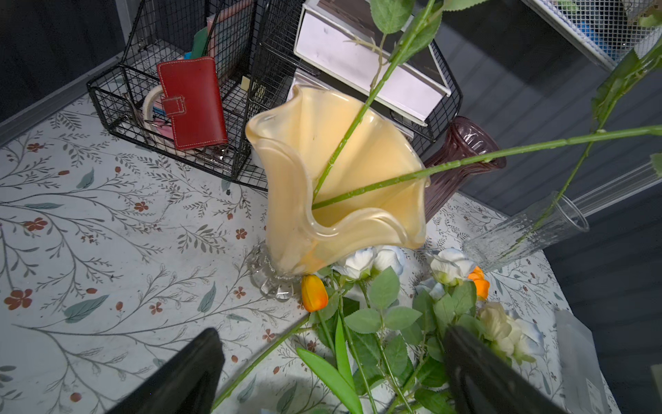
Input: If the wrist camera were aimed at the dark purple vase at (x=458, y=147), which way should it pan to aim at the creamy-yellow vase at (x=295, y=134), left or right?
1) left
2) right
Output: 1
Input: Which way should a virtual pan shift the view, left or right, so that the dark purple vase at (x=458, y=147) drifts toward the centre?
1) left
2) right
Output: 2
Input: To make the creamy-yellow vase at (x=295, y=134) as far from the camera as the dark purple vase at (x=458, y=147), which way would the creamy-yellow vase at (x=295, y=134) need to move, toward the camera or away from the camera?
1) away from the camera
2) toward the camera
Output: 1
